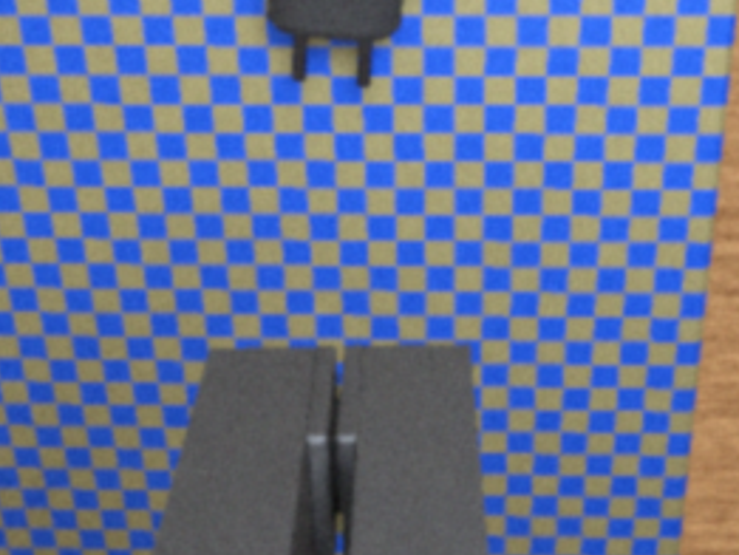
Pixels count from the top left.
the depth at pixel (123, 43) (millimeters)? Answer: Roughly 351 millimeters.
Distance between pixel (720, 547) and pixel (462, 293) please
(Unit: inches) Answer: It comes to 54.2 inches.
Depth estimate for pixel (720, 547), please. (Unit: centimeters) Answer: Depth: 162.4 centimeters.
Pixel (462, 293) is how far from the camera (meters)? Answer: The depth is 0.383 meters.
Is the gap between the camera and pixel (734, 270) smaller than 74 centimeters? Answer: no
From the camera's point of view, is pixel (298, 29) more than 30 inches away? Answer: no
